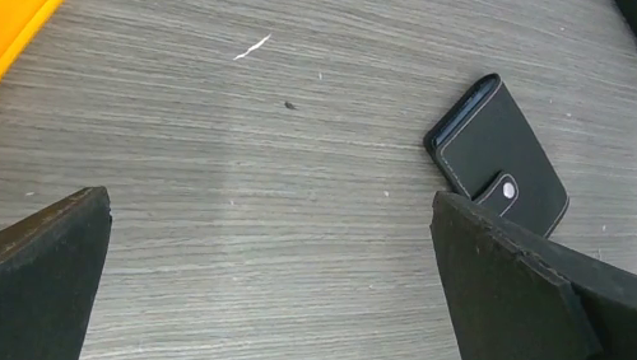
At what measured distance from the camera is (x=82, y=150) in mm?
234

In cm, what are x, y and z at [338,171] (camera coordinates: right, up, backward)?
(1.0, 0.5, -30.6)

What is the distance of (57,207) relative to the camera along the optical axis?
0.126m

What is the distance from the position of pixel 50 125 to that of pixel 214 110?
0.251 feet

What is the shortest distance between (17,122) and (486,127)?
10.20 inches

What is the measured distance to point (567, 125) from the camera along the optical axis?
1.357ft

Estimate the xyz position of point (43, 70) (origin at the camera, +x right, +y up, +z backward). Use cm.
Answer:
(-11.8, 4.7, -22.6)

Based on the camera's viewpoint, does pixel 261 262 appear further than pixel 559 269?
Yes

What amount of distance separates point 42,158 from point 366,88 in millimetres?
176

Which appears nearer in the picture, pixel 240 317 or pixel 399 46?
pixel 240 317

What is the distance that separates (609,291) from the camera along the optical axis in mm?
83

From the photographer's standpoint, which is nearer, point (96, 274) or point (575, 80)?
point (96, 274)

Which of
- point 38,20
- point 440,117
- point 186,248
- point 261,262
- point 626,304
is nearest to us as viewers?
point 626,304

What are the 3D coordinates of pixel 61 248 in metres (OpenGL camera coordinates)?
(-0.055, -0.015, -0.116)

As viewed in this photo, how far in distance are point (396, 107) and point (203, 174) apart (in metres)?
0.127

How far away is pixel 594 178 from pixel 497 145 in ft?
0.418

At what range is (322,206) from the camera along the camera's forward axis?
0.987ft

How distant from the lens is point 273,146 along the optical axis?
285 mm

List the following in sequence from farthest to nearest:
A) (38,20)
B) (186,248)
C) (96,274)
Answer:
1. (186,248)
2. (38,20)
3. (96,274)

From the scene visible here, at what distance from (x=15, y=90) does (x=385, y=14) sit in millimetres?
207

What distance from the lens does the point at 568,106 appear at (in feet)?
1.359

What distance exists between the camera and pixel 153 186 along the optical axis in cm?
25.2

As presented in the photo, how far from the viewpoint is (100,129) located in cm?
23.8
